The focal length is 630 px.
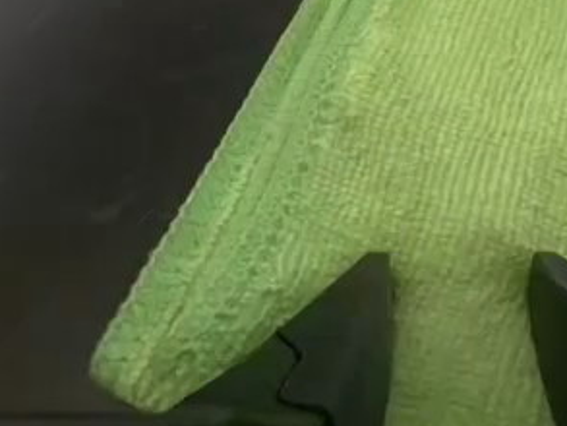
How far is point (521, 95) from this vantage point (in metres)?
0.123

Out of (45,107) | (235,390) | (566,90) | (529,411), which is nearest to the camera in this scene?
(235,390)

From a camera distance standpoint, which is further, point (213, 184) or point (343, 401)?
point (213, 184)

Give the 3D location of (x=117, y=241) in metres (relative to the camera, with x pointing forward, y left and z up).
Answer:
(0.128, 0.031, -0.005)

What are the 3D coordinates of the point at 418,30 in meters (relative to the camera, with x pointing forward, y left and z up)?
(0.133, -0.030, 0.040)

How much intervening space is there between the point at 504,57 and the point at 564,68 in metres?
0.013

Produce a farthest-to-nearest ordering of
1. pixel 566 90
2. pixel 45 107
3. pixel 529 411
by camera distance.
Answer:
pixel 45 107
pixel 566 90
pixel 529 411

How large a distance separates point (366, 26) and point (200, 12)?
0.137 feet

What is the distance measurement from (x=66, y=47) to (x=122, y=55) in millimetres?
13

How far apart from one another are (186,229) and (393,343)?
0.045 meters

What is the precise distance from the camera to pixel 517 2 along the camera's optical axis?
0.434 feet

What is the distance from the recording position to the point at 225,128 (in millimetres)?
136

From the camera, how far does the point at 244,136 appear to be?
128mm

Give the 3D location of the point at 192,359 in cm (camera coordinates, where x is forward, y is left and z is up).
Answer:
(11.4, 1.5, -2.5)

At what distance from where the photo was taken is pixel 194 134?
0.448ft

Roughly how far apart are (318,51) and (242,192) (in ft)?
0.115

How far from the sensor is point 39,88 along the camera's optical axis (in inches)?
5.79

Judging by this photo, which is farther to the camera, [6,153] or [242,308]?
[6,153]

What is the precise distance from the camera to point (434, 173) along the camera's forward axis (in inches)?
4.74

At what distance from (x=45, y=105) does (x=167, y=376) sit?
2.65 inches

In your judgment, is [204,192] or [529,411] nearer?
[529,411]

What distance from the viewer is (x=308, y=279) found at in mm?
118

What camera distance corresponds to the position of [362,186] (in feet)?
0.402
